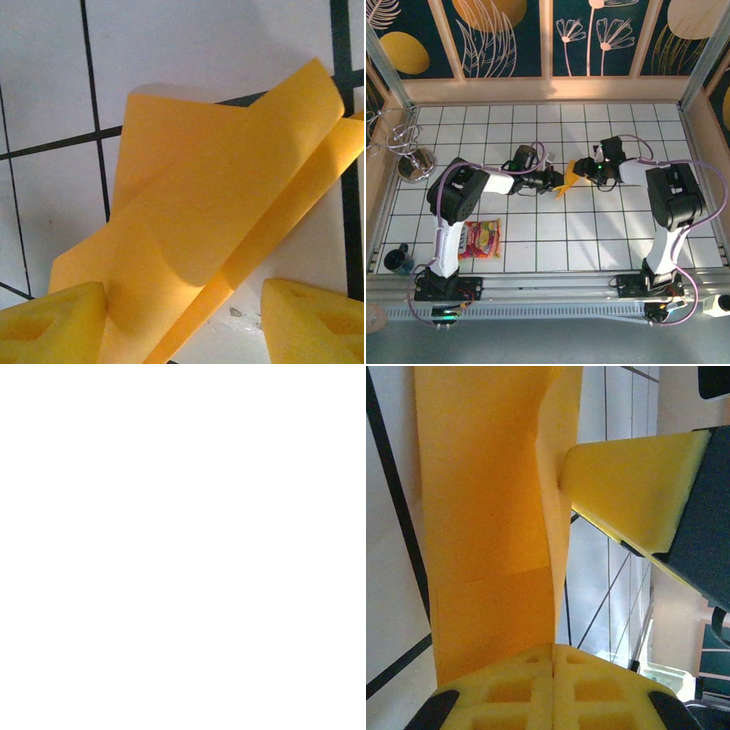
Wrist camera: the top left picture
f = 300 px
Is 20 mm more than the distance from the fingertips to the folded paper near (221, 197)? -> no
